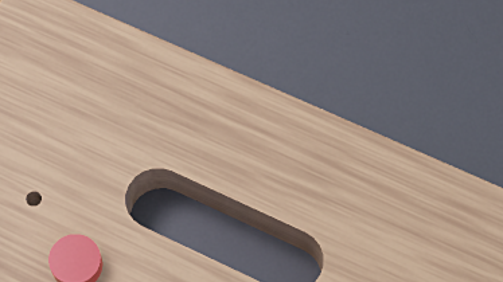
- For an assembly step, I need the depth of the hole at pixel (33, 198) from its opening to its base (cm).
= 0.7
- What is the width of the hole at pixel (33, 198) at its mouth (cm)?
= 0.5
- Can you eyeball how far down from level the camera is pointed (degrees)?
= 67
